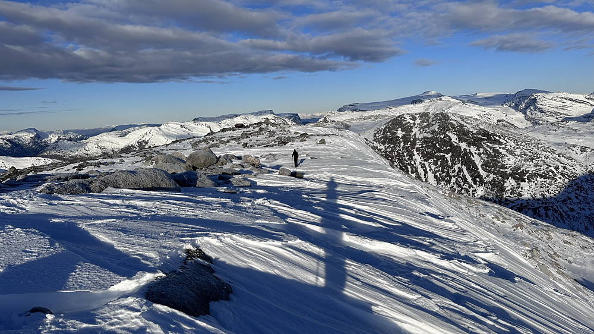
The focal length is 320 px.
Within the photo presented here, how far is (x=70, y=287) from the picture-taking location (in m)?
3.42

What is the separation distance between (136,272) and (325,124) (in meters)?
50.2

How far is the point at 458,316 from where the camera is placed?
4723mm

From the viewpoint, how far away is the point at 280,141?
98.5 feet

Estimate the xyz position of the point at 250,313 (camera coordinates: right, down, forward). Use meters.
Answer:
(-0.54, 1.70, 3.72)

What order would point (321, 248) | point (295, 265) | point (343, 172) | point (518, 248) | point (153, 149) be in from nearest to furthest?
1. point (295, 265)
2. point (321, 248)
3. point (518, 248)
4. point (343, 172)
5. point (153, 149)

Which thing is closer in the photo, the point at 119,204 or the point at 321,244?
the point at 321,244

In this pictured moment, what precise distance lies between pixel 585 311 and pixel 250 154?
20738 mm

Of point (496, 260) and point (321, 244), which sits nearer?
point (321, 244)

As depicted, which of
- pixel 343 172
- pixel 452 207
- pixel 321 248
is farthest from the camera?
pixel 343 172

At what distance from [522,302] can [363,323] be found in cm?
407

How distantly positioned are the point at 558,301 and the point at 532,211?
74.3 feet

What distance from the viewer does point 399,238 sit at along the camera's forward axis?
307 inches

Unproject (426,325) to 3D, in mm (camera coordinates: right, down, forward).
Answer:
(1730, 2110, 4258)

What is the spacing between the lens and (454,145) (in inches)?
1389

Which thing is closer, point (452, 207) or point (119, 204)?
point (119, 204)

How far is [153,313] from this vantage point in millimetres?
3078

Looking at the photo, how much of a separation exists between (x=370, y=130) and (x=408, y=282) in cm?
4405

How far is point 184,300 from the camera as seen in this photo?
11.3 ft

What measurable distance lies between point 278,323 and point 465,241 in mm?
7126

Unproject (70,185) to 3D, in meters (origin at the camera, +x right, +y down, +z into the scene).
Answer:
(-6.41, 0.53, 9.06)

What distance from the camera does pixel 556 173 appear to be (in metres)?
28.6

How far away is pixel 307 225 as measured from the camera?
25.0 ft
